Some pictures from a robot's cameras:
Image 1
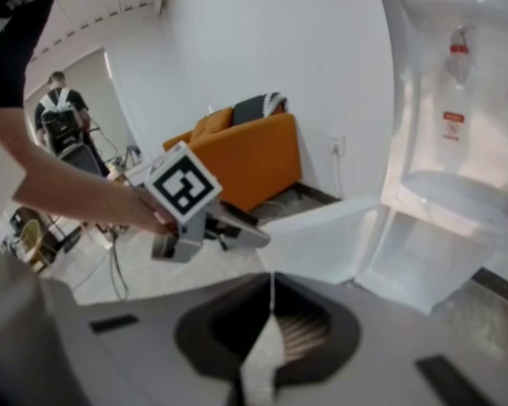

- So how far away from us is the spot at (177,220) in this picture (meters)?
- 0.174 m
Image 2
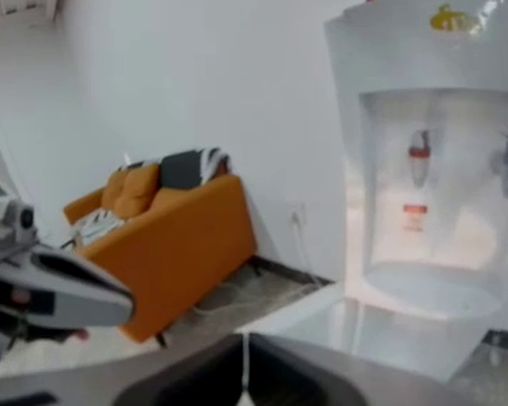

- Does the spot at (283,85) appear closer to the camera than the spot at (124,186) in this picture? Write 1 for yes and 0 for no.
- 1
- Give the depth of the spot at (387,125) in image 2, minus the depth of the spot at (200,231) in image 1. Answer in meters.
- 0.066 m
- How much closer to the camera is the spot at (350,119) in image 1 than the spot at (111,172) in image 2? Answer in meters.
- 1.756 m
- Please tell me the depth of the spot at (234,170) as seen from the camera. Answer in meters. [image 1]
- 0.657 m
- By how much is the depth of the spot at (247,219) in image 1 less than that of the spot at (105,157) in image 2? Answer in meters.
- 1.802 m
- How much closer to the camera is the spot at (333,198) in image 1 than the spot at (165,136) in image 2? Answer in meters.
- 0.359 m
